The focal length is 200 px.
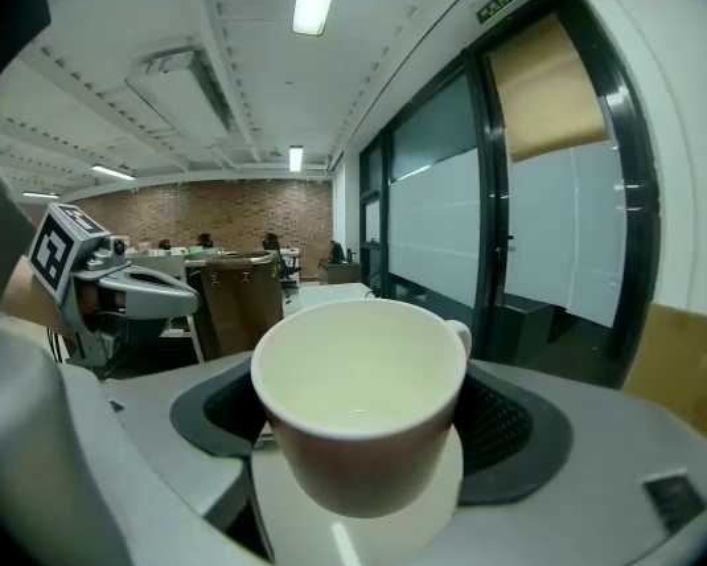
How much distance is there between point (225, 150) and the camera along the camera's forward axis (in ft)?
9.262

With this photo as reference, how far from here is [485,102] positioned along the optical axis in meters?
0.838

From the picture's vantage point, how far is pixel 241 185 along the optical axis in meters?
3.912

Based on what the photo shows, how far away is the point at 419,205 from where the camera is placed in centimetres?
189.5

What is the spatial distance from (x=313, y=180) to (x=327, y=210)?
2.663 feet

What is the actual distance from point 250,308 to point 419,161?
2.037 meters

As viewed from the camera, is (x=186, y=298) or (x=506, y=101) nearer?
(x=186, y=298)

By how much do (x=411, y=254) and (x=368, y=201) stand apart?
1600 mm

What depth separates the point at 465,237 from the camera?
1.360 meters

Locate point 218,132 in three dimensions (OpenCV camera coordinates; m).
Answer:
(-1.886, -1.981, 1.979)

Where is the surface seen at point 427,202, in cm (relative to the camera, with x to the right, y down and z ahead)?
(71.9, -77.0, 175.6)

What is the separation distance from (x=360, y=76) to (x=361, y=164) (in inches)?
67.95

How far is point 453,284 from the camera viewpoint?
5.134ft

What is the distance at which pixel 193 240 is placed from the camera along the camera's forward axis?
12.650 feet

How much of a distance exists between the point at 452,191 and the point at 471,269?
661 millimetres

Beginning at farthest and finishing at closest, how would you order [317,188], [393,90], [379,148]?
[317,188] → [379,148] → [393,90]

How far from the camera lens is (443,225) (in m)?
1.595

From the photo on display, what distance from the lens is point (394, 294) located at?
107.55 inches

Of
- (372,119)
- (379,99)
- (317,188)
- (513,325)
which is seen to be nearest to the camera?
(513,325)

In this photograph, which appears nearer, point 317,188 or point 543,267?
point 543,267

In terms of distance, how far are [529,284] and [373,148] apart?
9.712 feet

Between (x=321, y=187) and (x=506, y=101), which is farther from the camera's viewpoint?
(x=321, y=187)

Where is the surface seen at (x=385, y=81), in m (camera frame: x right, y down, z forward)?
(0.294, -1.976, 1.373)
